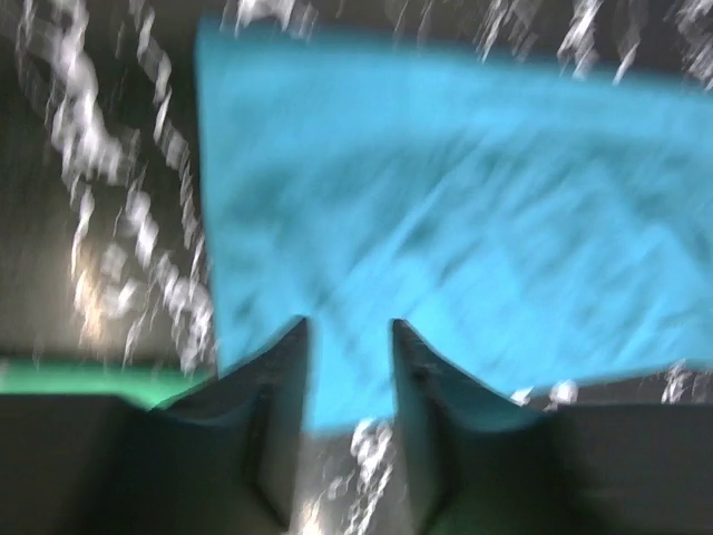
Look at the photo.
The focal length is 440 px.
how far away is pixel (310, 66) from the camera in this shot ~245 millimetres.
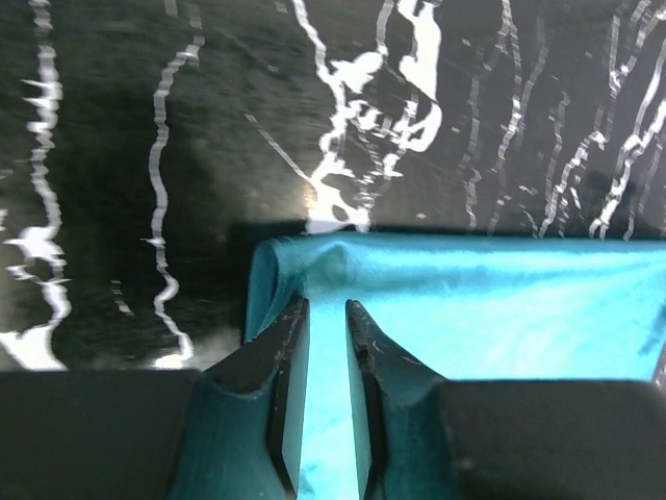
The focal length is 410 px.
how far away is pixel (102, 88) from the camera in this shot ~102 millimetres.
